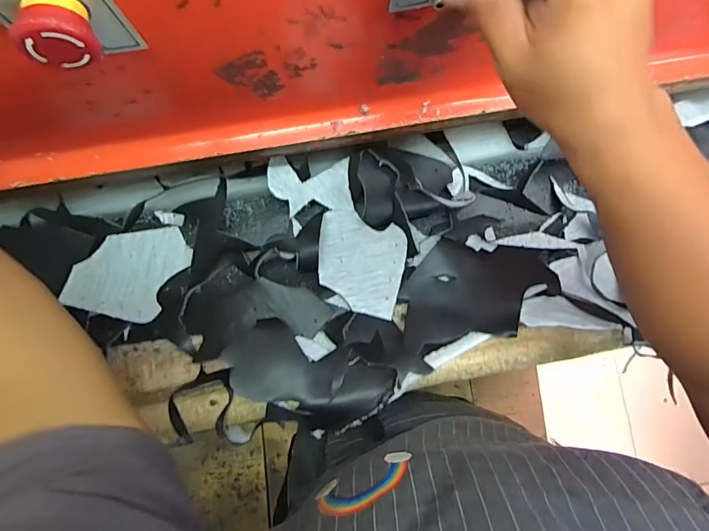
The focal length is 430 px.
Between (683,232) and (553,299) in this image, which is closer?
(683,232)

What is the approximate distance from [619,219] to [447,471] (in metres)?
0.182

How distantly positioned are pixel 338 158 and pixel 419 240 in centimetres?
12.4

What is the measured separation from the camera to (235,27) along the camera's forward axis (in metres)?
0.267

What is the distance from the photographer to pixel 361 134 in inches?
15.87

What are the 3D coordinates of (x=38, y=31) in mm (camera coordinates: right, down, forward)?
(-152, -113, 211)

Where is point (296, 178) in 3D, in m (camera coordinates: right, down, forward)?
(-0.061, -0.092, 0.457)

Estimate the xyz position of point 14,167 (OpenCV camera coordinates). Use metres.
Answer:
(-0.292, -0.084, 0.379)

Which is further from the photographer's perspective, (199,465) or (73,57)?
(199,465)

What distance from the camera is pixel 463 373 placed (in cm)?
41.9

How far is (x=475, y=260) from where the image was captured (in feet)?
1.535

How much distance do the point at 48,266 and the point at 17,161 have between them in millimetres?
147

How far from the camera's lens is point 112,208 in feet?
1.526

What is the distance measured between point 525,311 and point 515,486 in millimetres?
233

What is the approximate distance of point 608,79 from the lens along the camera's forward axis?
20.4cm

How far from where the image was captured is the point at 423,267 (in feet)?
1.525

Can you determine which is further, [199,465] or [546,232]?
[199,465]

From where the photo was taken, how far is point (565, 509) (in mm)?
216

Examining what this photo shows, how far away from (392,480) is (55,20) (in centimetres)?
29.5

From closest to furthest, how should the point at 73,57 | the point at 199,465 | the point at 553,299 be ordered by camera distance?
the point at 73,57 < the point at 553,299 < the point at 199,465

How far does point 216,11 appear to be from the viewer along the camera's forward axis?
251 mm

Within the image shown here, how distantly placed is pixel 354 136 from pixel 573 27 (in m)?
0.233

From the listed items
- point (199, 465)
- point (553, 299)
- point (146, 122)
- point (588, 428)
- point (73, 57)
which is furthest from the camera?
point (588, 428)
